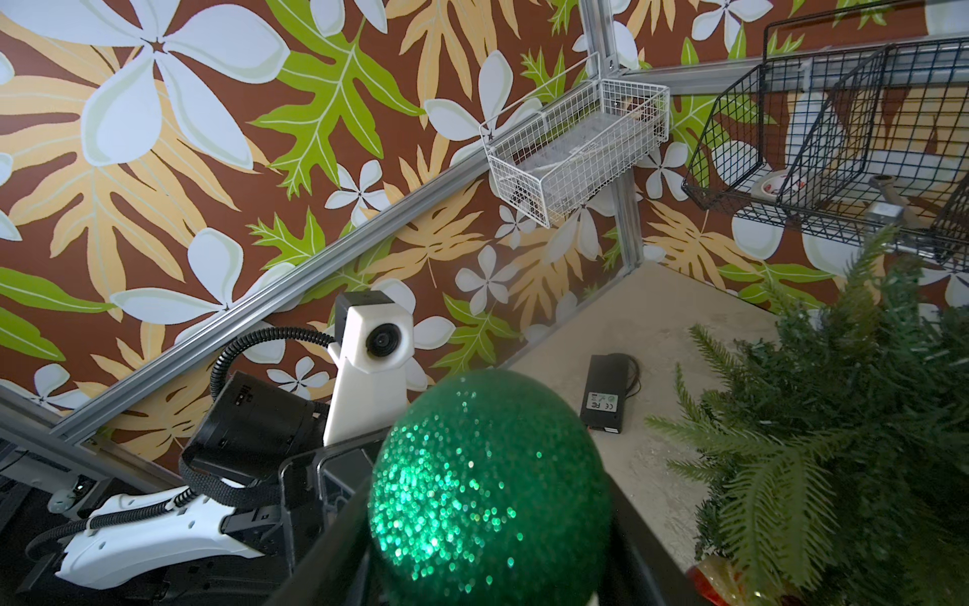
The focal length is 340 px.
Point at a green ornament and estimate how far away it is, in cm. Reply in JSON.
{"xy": [492, 508], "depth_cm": 6.2}
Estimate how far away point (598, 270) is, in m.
0.867
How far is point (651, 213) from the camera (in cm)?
76.2
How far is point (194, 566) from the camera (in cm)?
36.3
